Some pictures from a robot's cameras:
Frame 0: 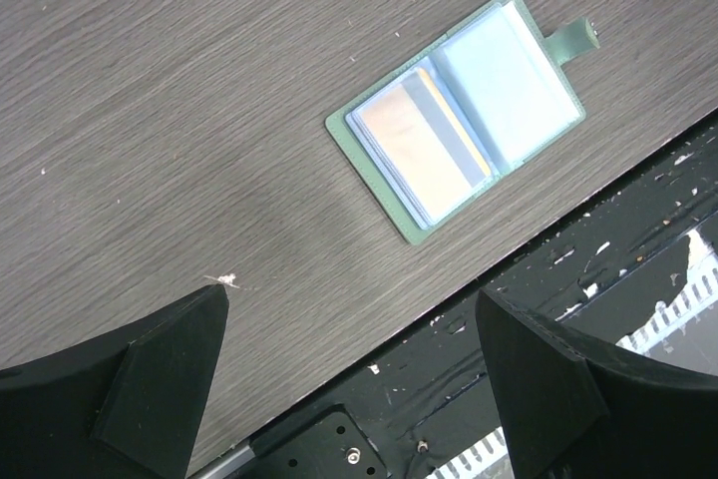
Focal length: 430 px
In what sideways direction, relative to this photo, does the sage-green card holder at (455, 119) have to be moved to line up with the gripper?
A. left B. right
A
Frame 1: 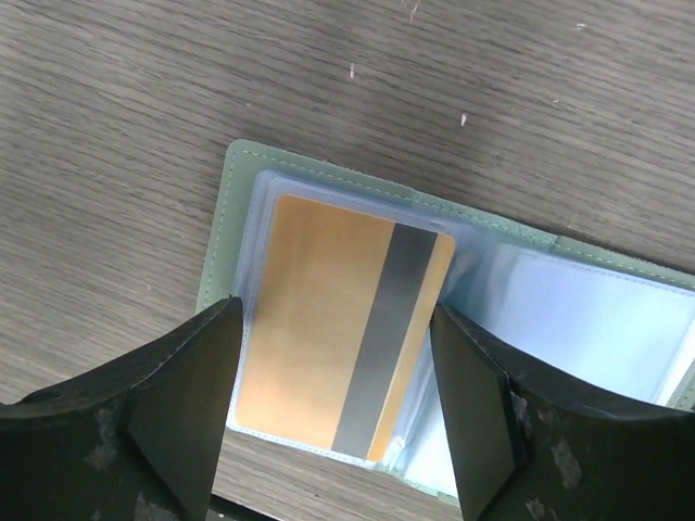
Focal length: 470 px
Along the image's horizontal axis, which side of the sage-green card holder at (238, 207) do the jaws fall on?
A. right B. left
A
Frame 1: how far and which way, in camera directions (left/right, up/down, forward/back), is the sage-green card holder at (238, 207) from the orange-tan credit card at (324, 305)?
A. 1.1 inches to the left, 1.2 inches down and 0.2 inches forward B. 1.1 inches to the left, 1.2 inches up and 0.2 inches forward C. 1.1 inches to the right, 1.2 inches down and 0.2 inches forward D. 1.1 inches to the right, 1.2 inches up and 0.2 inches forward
B
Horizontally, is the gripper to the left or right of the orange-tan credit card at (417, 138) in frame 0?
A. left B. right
A
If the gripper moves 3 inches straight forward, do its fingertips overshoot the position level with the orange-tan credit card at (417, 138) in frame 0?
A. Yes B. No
B
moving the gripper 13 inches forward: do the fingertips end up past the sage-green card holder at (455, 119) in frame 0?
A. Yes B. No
A
